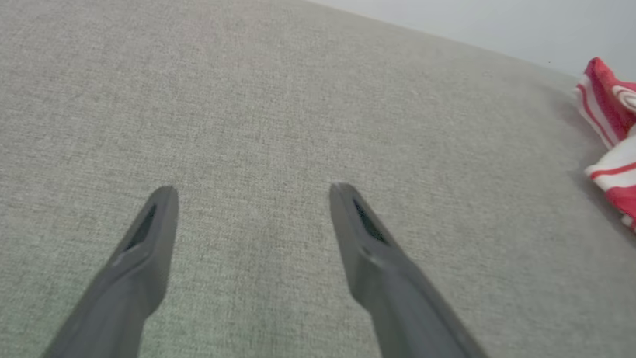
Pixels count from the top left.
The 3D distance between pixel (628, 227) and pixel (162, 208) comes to 27.8 cm.
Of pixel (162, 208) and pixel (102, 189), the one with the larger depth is pixel (102, 189).
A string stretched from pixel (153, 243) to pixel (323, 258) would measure 10.1 cm.
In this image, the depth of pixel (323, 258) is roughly 17.3 cm.
